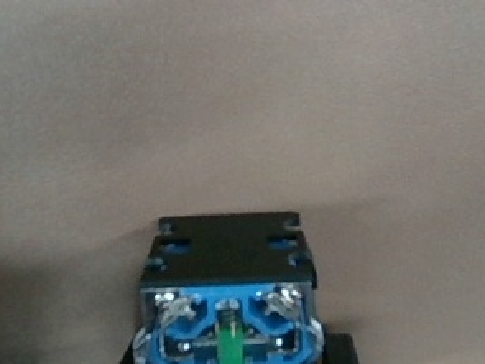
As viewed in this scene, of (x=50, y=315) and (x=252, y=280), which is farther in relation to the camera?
(x=50, y=315)

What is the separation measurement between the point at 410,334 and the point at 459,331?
13 millimetres

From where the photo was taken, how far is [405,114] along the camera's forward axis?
14.1 cm

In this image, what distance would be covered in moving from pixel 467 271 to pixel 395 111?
1.87 inches

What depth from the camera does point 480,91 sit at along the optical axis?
13.9 centimetres

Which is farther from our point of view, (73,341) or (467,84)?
(73,341)

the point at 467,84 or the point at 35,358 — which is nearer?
the point at 467,84

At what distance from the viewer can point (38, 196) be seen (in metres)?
0.144

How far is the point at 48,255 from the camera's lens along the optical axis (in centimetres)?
15.0

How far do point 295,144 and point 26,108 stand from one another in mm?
58

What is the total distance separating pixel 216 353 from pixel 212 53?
0.061 m

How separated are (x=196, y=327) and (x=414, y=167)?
6.1cm

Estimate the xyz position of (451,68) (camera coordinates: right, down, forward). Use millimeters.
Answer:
(46, -25, 137)

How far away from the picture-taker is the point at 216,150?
142 mm

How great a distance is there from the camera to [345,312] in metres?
0.161

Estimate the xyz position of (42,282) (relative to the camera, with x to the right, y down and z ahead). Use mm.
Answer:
(-46, 23, 152)

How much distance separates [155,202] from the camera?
0.146 m

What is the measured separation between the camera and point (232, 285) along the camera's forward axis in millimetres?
127

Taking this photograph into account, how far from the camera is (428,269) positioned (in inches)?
6.19

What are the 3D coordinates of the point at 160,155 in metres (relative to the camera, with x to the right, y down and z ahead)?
(-0.018, -0.006, 0.141)

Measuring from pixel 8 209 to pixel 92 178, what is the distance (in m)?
0.020
